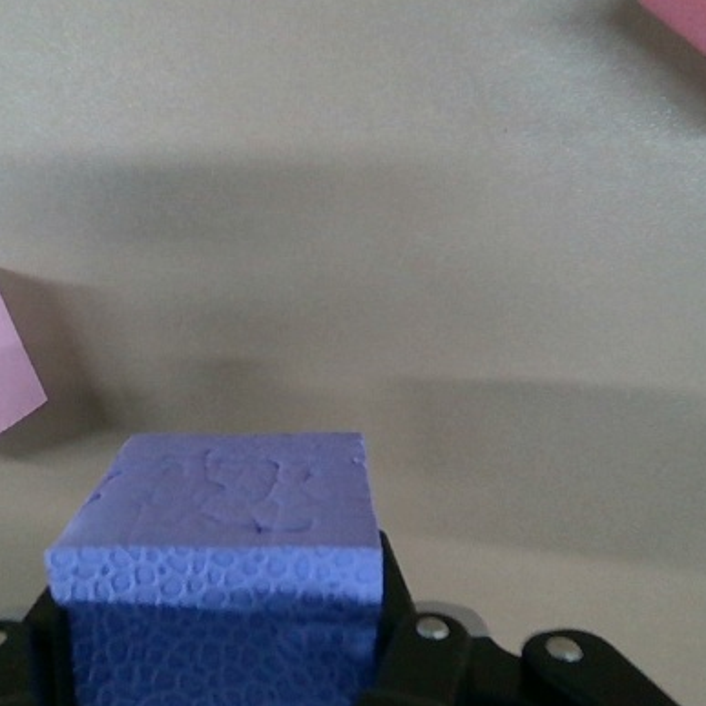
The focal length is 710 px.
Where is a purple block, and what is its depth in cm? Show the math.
Position in the image: (214, 573)
Edge pixels: (52, 588), (380, 585)
Size in the image = √((380 − 52)² + (588 − 585)²) = 328 px
True size ≈ 5.8 cm
Depth = focal length × true size / size in the image = 710 × 5.8 / 328 = 12.6 cm
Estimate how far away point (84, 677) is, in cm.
12.2
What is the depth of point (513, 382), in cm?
24.9
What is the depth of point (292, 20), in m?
0.24
